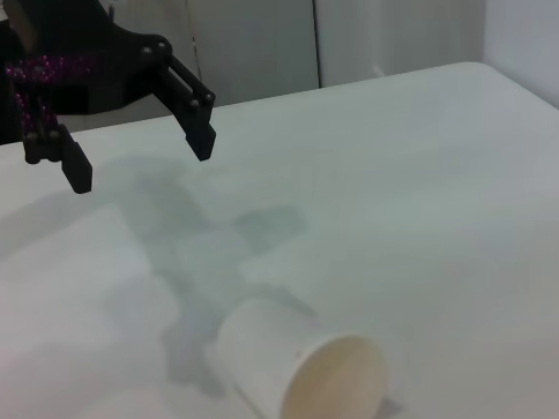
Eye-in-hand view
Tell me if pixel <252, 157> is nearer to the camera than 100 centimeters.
Yes
